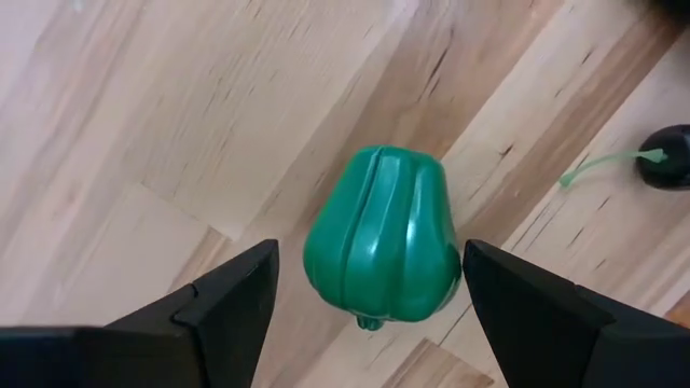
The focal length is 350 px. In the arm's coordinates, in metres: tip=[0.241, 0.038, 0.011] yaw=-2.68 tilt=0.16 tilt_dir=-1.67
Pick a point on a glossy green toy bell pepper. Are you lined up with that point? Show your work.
Glossy green toy bell pepper: at (380, 234)
Going straight down, the gripper lands at: (379, 258)
Offset right in the picture ≈ -0.002 m
Offset up in the picture ≈ 0.012 m
Picture right, in the arm's axes = (cos(yaw), sin(yaw)) = (cos(-2.68), sin(-2.68)) = (-0.895, -0.445)
Picture up, in the arm's axes = (-sin(yaw), cos(yaw)) = (0.445, -0.895)
Move = offset right · picture right + offset up · picture up = -0.002 · (-0.895, -0.445) + 0.012 · (0.445, -0.895) = (0.007, -0.010) m
Target = tip + move = (0.241, 0.038) + (0.007, -0.010) = (0.248, 0.028) m
Length of the move = √(0.007² + (-0.010)²) = 0.012 m
Lined up (within 0.02 m)? 0.012 < 0.02, so yes
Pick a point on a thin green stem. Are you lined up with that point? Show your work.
Thin green stem: at (649, 155)
Going straight down, the gripper lands at: (379, 258)
Offset right in the picture ≈ 0.103 m
Offset up in the picture ≈ 0.030 m
Picture right, in the arm's axes = (cos(yaw), sin(yaw)) = (cos(-2.68), sin(-2.68)) = (-0.895, -0.445)
Picture up, in the arm's axes = (-sin(yaw), cos(yaw)) = (0.445, -0.895)
Move = offset right · picture right + offset up · picture up = 0.103 · (-0.895, -0.445) + 0.030 · (0.445, -0.895) = (-0.079, -0.073) m
Target = tip + move = (0.241, 0.038) + (-0.079, -0.073) = (0.162, -0.035) m
Length of the move = √((-0.079)² + (-0.073)²) = 0.108 m
Lined up (within 0.02 m)? 0.108 ≥ 0.02, so no
